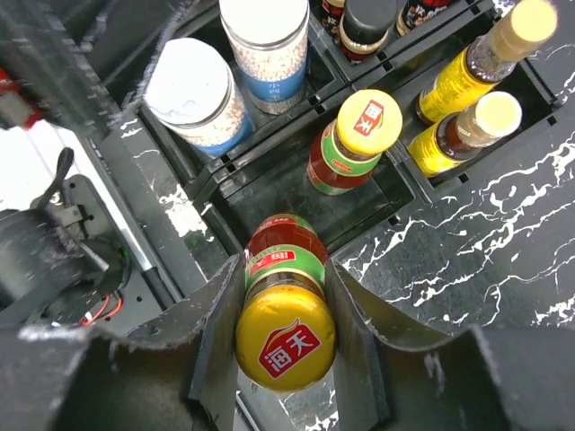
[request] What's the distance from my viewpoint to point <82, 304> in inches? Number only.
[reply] 10.9
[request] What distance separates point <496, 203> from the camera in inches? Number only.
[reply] 14.4
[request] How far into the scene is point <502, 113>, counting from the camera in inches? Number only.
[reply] 8.2
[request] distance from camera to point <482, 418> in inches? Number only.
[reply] 1.1
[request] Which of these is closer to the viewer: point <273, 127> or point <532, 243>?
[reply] point <273, 127>
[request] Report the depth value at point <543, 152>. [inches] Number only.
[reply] 14.4
